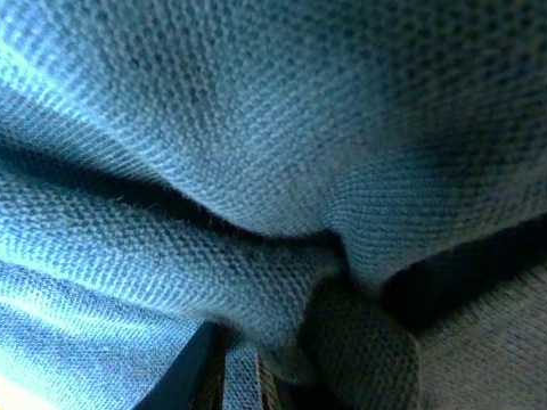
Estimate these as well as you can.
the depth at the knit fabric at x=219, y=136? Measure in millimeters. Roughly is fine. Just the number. 68
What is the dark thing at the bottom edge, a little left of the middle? Probably the gripper's fingertips
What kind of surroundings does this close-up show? The view is almost filled by bunched material, so the wider setting can't be seen.
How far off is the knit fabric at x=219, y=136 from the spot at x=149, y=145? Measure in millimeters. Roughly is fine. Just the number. 13
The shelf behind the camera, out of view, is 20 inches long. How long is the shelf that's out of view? The shelf is 20 inches long.
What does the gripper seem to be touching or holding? Folded blue cloth
